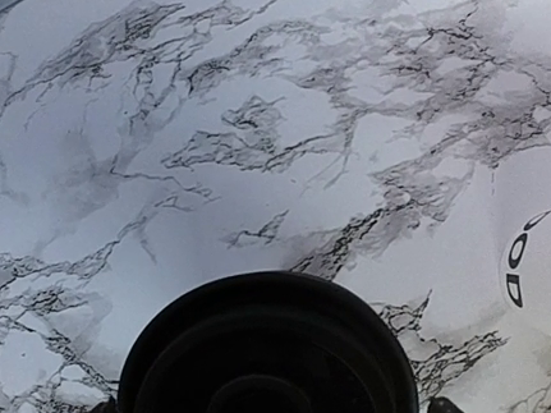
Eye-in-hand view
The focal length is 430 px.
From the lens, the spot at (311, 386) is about 10.5 cm away.
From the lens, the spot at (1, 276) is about 23.5 cm away.
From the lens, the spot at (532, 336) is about 21.6 cm away.
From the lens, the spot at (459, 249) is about 22.3 cm away.
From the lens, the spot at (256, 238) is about 22.9 cm away.
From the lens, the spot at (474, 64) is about 23.2 cm away.
